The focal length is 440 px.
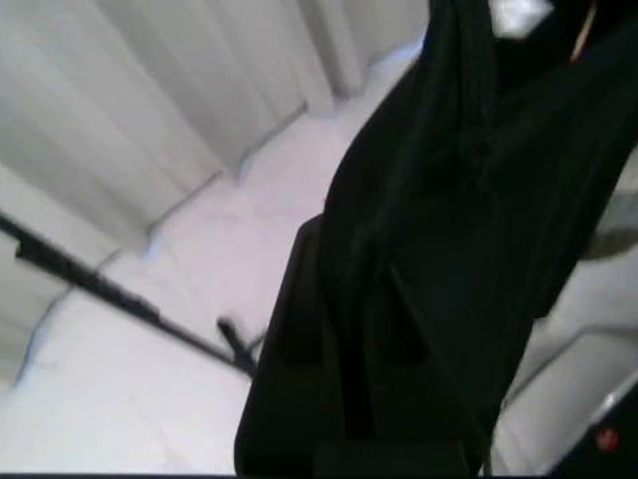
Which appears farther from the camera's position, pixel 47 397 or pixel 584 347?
pixel 47 397

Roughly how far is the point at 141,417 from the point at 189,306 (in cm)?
32.8

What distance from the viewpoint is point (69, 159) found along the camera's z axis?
116.6cm

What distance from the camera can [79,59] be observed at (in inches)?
40.12

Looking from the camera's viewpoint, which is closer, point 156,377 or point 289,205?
point 156,377

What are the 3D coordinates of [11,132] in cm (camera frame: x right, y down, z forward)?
(-75.0, -26.1, 101.5)

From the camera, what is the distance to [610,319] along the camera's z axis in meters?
0.982

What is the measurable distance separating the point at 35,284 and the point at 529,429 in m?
1.417

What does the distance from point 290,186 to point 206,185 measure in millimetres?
315

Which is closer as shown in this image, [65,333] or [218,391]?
[218,391]

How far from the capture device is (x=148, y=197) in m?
1.416

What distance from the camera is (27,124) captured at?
1039 millimetres

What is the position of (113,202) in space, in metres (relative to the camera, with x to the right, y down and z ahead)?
(-0.646, -0.114, 1.332)

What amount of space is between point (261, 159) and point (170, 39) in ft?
1.602

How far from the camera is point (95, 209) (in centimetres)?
127.2

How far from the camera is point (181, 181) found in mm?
1451

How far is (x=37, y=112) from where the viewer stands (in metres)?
1.040

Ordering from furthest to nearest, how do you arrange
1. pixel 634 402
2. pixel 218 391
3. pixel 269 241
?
pixel 269 241 → pixel 218 391 → pixel 634 402

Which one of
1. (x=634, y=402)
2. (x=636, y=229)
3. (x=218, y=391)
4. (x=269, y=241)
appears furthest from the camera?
(x=269, y=241)

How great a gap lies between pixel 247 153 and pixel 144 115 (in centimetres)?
40.2

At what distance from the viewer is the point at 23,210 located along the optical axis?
3.796 ft

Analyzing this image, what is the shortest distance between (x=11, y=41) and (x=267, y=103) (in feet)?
2.428

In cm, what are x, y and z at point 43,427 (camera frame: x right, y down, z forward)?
(-80.7, 55.1, 121.9)
